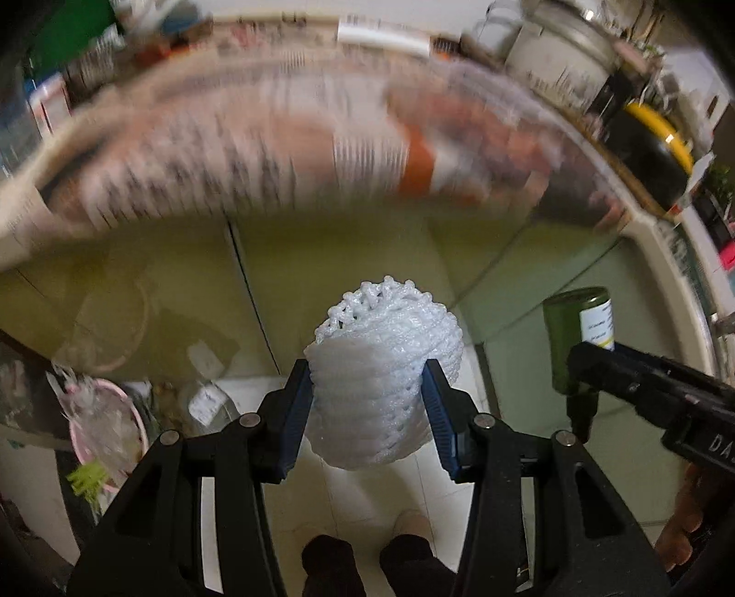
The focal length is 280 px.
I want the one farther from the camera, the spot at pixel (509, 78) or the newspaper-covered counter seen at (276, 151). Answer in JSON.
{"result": "spot at pixel (509, 78)"}
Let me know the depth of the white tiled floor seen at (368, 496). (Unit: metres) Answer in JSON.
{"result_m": 0.687}
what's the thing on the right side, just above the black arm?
it's an upside-down green bottle with a white label.
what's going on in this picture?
a black gripper is holding a piece of white foam netting in front of a cluttered counter covered with newspaper, with someone's feet visible on the tiled floor below.
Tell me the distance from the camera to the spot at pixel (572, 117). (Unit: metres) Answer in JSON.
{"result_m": 0.411}
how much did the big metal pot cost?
can't tell from a photo.
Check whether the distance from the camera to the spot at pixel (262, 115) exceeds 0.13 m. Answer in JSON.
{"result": true}
